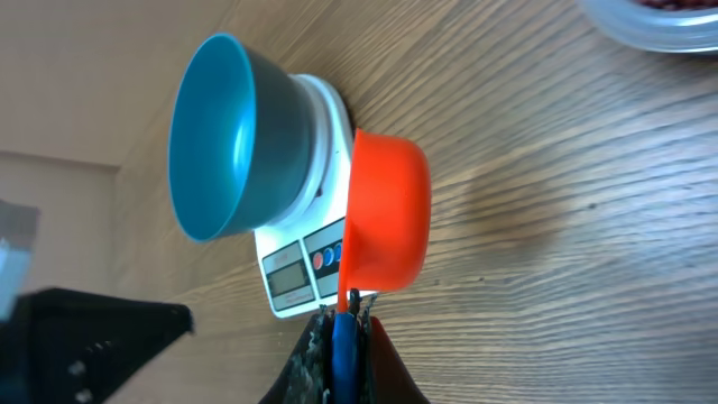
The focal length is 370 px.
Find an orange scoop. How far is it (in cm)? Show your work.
Position in the image: (389, 180)
Edges: (379, 291), (397, 138)
Apparent size = sqrt((397 - 379)^2 + (291 - 138)^2) = 154 px
Physical size ≈ 5.5 cm
Depth = focal length * physical size / apparent size = 370 * 5.5 / 154 = 13.2 cm
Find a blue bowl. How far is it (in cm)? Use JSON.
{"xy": [240, 130], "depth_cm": 37.3}
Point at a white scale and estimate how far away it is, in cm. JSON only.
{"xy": [300, 237], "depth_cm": 33.1}
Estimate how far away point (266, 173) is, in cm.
25.6
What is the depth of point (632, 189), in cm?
17.9
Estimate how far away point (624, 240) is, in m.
0.180
